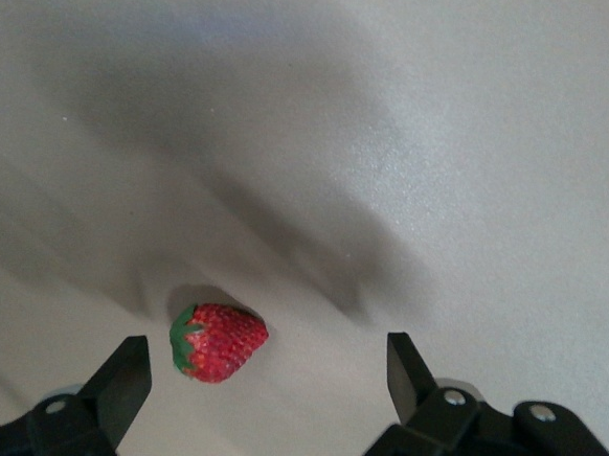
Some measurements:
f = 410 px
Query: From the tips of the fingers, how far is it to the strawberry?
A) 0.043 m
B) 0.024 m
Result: B
